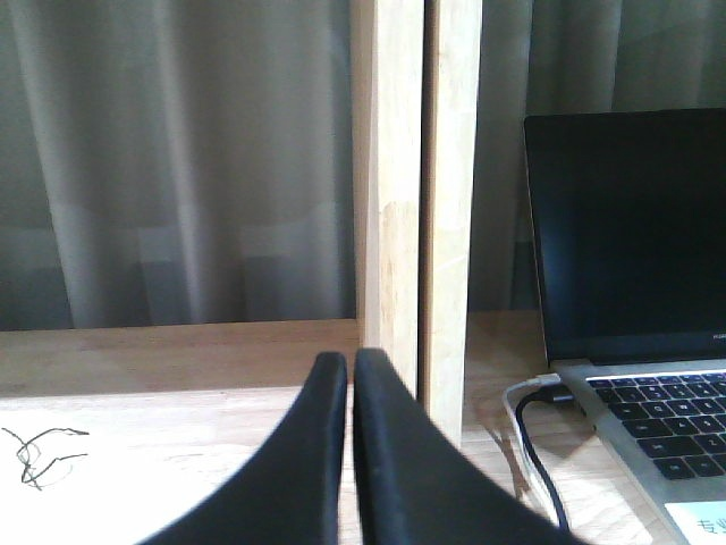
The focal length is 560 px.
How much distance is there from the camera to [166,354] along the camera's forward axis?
21.21 inches

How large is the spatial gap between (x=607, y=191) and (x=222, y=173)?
1.257ft

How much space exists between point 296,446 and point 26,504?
1.181ft

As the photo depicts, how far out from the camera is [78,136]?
22.98 inches

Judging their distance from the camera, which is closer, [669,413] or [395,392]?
[395,392]

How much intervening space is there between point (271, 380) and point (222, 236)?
21.1 centimetres

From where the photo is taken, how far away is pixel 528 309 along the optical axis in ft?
2.088

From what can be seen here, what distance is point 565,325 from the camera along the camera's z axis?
1.553ft

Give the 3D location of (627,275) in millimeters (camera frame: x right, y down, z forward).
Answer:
(237, 23, 482)

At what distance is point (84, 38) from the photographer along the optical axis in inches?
21.90

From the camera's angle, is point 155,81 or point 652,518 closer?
point 652,518

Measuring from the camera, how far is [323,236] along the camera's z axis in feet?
2.081

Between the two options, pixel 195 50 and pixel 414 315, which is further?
pixel 195 50

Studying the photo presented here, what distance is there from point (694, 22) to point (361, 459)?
2.203 ft

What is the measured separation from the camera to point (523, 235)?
623mm

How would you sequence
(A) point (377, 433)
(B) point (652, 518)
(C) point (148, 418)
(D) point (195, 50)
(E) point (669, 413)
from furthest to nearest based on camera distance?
(D) point (195, 50) > (C) point (148, 418) > (E) point (669, 413) > (B) point (652, 518) > (A) point (377, 433)

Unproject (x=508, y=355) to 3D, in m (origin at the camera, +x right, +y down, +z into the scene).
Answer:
(0.142, 0.096, 0.505)

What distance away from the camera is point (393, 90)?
229mm

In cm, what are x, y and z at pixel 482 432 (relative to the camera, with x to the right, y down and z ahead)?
(9.6, 13.3, 40.8)

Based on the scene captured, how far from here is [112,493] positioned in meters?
0.368

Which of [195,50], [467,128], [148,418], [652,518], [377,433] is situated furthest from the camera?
[195,50]

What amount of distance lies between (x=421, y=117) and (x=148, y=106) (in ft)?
1.387
